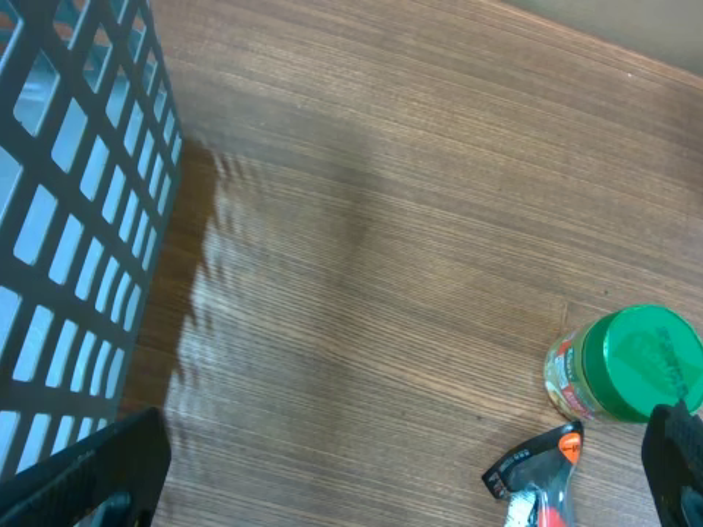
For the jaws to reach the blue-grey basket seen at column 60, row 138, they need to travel 12.4 centimetres left, 3.9 centimetres up and 10.1 centimetres forward.
